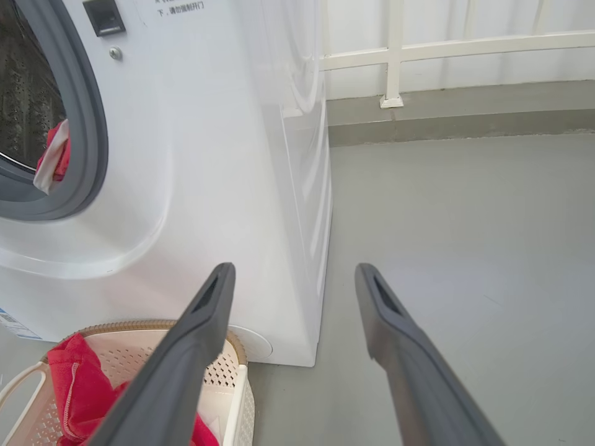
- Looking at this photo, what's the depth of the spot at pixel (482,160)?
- About 92.1 centimeters.
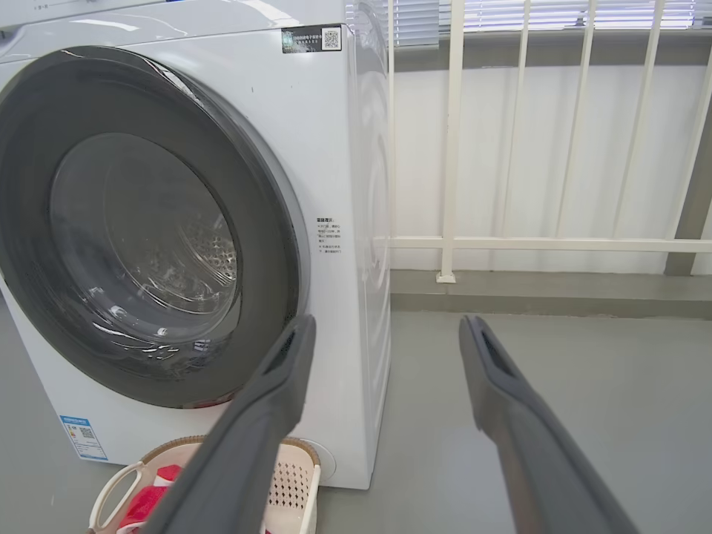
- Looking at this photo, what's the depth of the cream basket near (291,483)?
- About 62.2 centimeters.
